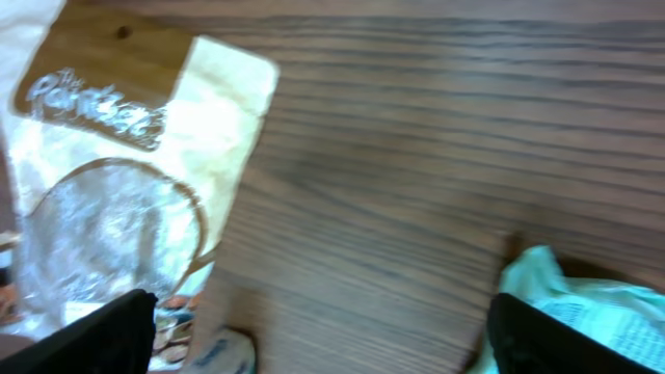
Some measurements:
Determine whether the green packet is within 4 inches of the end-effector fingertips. No.
